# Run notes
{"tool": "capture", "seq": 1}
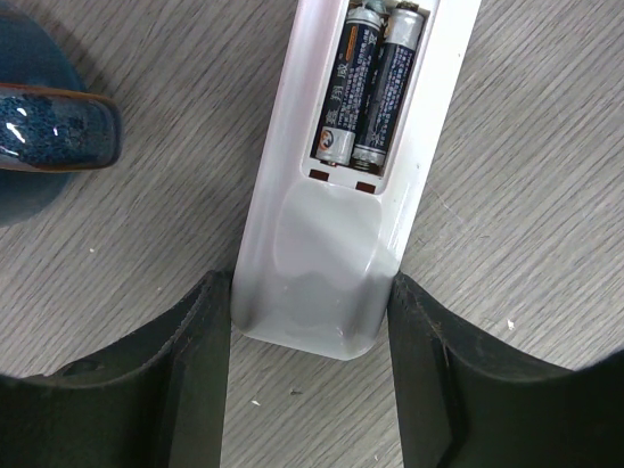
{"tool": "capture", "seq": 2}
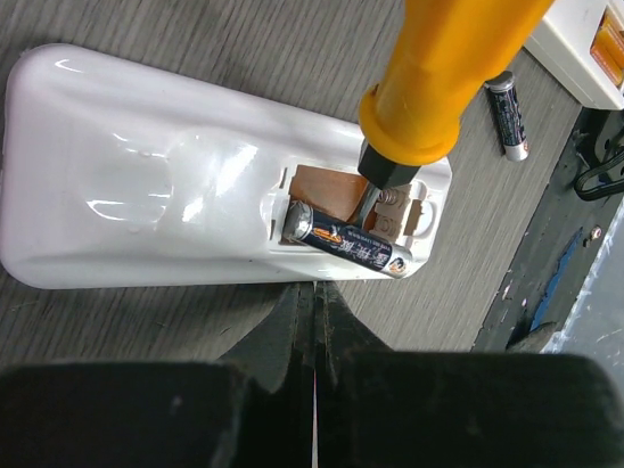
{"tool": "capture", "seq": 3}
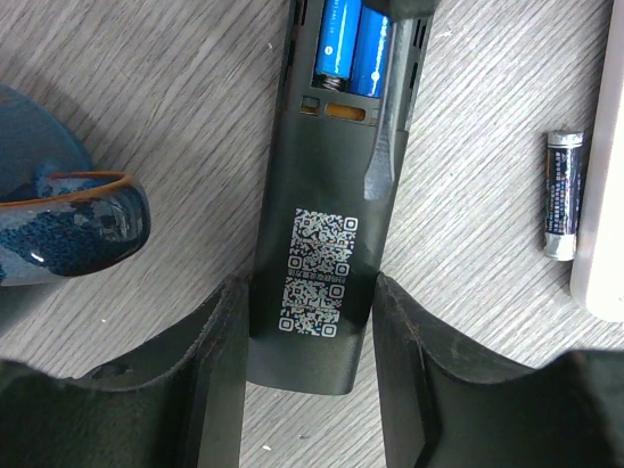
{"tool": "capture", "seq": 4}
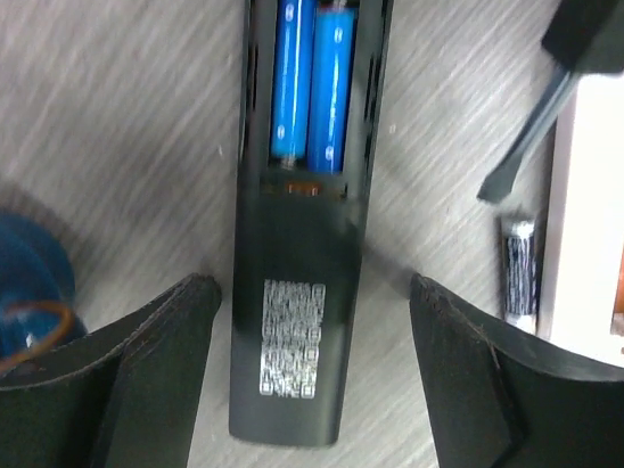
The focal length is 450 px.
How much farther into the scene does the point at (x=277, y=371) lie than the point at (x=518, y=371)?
3.2 inches.
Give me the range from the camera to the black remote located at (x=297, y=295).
5.6 inches.
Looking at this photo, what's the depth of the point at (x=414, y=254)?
5.8 inches.
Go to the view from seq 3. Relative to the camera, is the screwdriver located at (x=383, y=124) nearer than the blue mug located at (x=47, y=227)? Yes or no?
No.
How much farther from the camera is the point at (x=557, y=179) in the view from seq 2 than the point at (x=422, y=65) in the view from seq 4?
4.6 inches.
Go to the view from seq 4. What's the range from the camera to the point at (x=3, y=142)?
5.5 inches.
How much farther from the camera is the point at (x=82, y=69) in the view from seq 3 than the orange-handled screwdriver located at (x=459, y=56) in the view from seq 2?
2.8 inches.
